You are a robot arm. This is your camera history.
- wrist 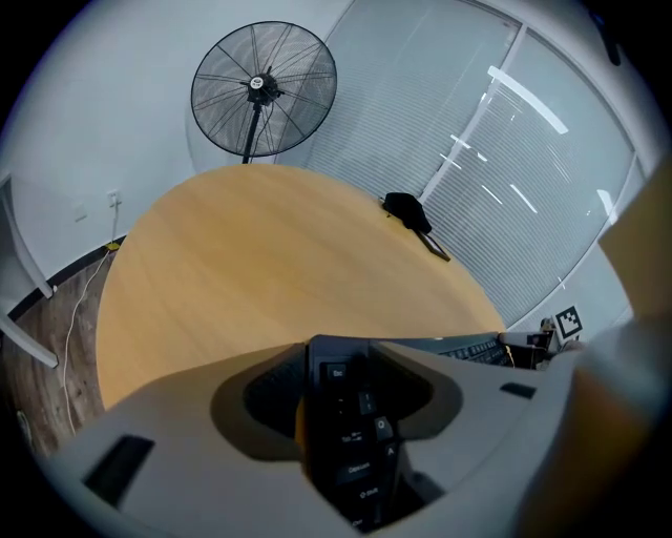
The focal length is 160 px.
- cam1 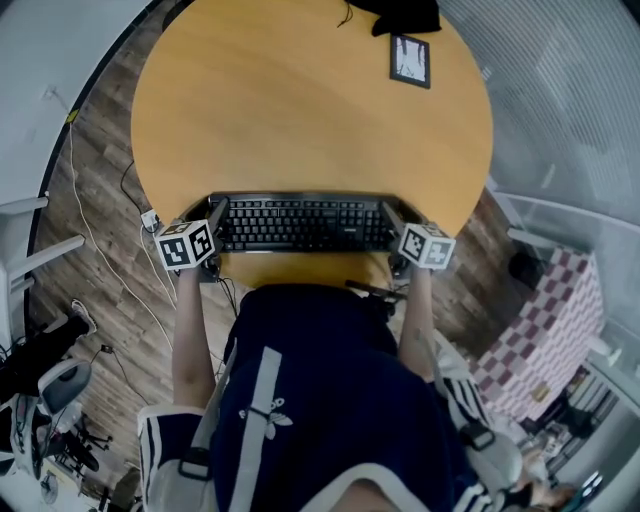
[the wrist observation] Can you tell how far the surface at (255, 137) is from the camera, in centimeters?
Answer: approx. 68.5 cm
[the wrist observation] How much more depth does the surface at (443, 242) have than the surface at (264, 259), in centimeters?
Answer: approx. 64.5 cm
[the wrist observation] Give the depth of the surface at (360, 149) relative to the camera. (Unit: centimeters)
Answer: approx. 78.8 cm
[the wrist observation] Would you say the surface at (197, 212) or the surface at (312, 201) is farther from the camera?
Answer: the surface at (312, 201)
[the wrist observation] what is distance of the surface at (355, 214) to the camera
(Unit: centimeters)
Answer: approx. 39.8 cm
